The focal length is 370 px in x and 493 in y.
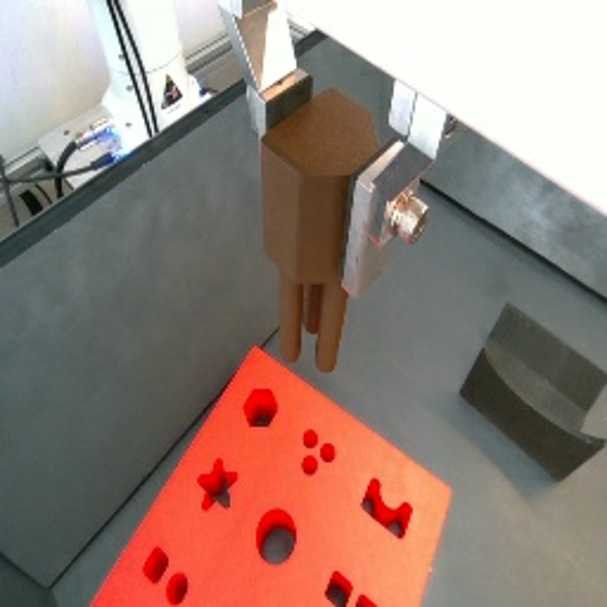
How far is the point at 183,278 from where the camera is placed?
1.379 ft

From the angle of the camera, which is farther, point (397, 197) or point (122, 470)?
point (122, 470)

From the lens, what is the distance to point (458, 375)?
455 millimetres

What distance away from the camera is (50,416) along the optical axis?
350 millimetres

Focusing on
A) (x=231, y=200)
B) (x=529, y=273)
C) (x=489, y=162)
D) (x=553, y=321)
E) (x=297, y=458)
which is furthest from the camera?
(x=489, y=162)

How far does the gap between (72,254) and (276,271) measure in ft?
0.751

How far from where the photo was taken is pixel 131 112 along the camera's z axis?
556 mm

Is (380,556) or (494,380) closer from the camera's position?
(380,556)

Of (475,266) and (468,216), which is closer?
(475,266)

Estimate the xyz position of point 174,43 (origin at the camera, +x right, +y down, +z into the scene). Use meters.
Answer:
(-0.178, -0.286, 0.536)

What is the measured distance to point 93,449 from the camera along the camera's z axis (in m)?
0.371

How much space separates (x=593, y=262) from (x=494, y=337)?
0.173m

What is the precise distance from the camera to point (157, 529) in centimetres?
33.2

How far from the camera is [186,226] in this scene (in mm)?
422

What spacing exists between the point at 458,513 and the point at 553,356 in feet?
0.616

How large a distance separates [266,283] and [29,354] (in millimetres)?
255

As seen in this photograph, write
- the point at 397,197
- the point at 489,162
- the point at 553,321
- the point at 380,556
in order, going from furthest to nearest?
the point at 489,162
the point at 553,321
the point at 380,556
the point at 397,197

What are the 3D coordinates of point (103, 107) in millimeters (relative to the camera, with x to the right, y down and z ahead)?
(-352, -271, 671)

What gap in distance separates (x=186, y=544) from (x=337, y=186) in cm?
29.9

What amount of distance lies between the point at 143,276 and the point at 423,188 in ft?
1.495

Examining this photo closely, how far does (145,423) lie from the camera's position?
0.399m

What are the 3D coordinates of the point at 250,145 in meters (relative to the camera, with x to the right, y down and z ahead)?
(-0.058, -0.150, 0.463)

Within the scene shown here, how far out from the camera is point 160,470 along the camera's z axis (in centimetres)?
40.7
